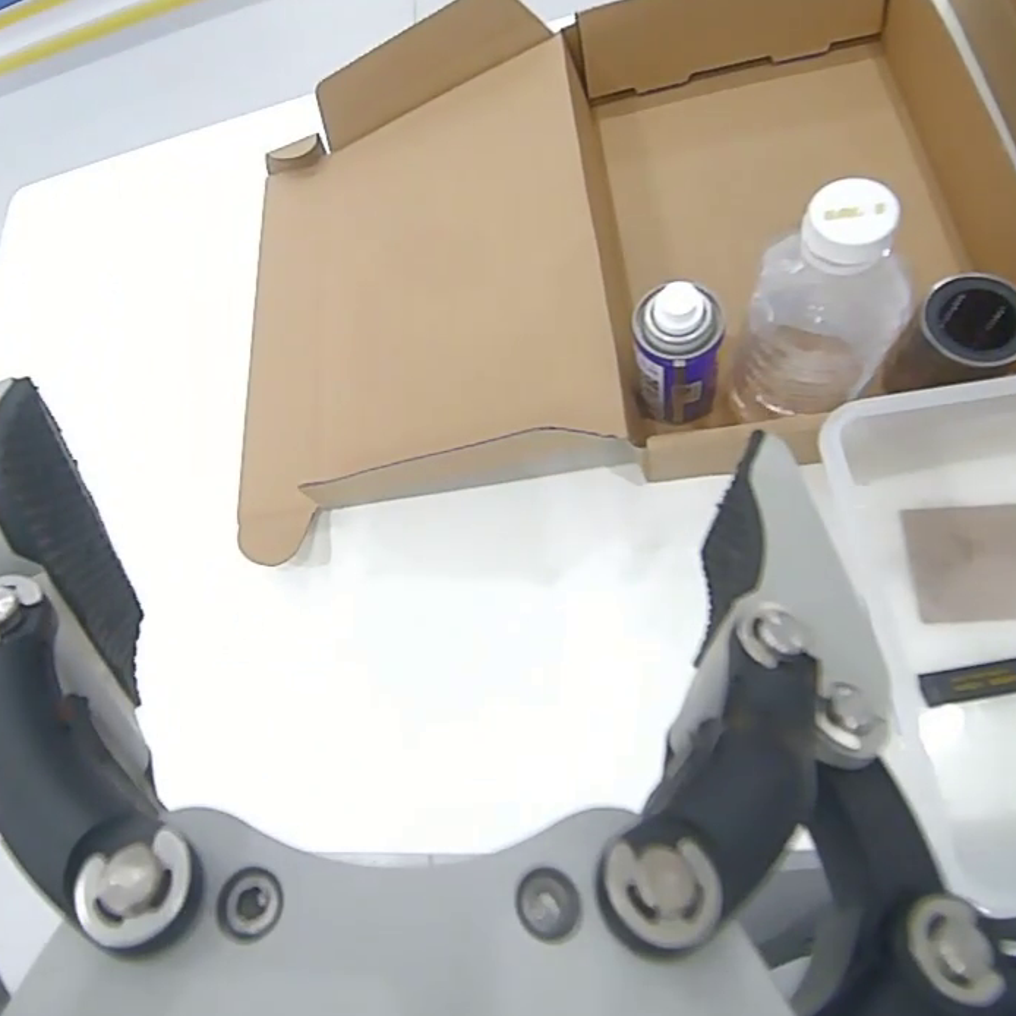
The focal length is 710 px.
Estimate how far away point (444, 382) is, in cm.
44.0
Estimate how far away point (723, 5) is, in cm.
46.3
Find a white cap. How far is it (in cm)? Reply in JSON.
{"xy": [854, 218], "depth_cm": 24.8}
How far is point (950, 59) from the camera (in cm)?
39.2
